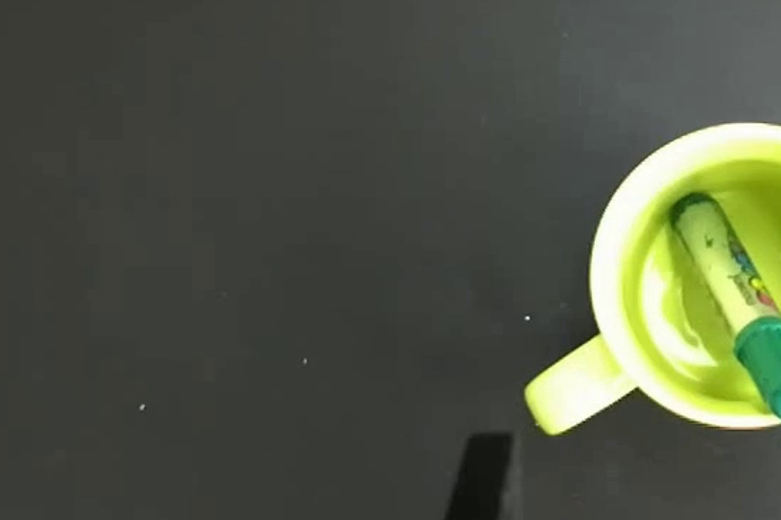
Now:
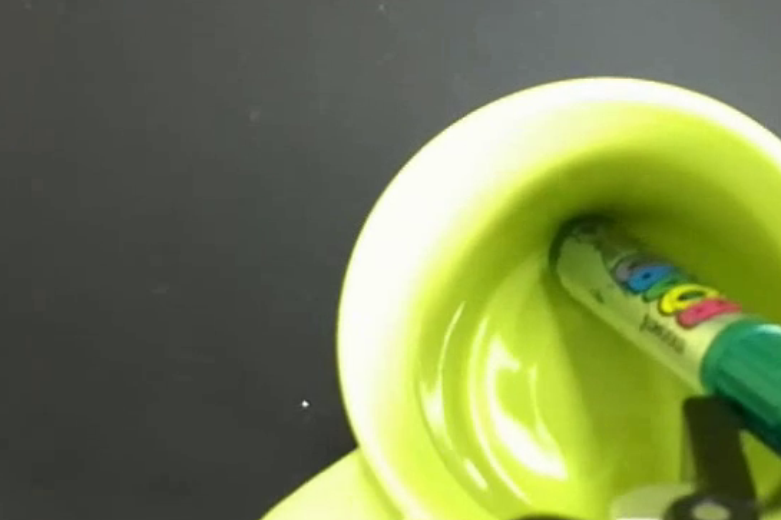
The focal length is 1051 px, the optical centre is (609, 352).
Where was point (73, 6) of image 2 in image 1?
[359, 44]
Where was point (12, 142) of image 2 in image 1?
[328, 143]
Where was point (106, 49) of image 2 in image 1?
[383, 74]
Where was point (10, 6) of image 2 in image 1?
[318, 46]
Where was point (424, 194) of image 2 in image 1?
[613, 217]
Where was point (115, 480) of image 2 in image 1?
[410, 367]
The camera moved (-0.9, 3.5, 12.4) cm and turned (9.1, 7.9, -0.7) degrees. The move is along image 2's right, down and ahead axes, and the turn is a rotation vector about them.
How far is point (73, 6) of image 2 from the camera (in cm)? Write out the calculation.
Same point in image 1: (359, 44)
Lens distortion: small
With the camera's turn undone = (359, 44) rotated by (-9.1, -7.9, 0.7) degrees = (214, 206)
Parallax in y = 206 - 6 = 200 px
Pixels from centre = 206 - 352 = -146 px
Depth = (focal length * move down - pixels from centre * move ahead) / parallax = (1051 * 3.5 - (-146) * 12.4) / 200 = (3678.5 - (-1810.4)) / 200 = 5488.9 / 200 = 27.4 cm
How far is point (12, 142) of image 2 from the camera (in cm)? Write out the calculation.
Same point in image 1: (328, 143)
Lens distortion: small
With the camera's turn undone = (328, 143) rotated by (-9.1, -7.9, 0.7) degrees = (174, 303)
Parallax in x = 174 - 12 = 162 px
Pixels from centre = 174 - 609 = -435 px
Depth = (focal length * move right - pixels from centre * move ahead) / parallax = (1051 * (-0.9) - (-435) * 12.4) / 162 = (-945.9 - (-5394)) / 162 = 4448.1 / 162 = 27.5 cm
